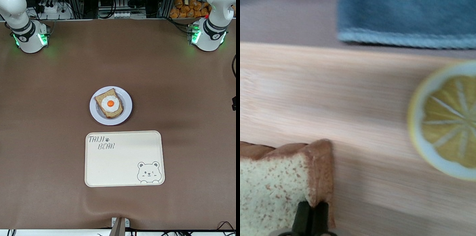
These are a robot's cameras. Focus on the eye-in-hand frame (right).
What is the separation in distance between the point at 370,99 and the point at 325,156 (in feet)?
0.140

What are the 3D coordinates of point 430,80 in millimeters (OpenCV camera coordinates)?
(35, -19, 133)

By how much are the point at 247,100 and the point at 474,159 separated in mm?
142

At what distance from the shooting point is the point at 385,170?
154mm

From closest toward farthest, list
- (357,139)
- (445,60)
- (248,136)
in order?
(445,60) → (357,139) → (248,136)

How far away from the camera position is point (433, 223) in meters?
0.152

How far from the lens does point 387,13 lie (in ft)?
0.464

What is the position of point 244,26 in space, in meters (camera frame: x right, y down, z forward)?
(-0.079, -0.064, 0.174)

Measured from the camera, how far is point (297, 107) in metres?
0.162

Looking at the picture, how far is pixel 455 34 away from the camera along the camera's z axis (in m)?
0.135

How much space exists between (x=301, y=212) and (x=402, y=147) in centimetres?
6.6

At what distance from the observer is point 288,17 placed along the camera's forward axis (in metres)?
0.163

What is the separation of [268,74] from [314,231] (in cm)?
9.9

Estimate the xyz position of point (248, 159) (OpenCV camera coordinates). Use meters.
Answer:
(-0.068, 0.026, 0.157)

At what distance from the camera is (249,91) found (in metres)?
0.171

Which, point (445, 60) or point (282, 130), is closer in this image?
point (445, 60)

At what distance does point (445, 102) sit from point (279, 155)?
96 mm

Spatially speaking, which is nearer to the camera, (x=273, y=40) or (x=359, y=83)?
(x=359, y=83)

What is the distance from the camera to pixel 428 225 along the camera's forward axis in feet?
0.503

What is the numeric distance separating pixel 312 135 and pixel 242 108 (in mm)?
56

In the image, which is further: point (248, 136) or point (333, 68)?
point (248, 136)

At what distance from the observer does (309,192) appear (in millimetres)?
147

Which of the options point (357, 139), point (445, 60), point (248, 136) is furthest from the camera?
point (248, 136)
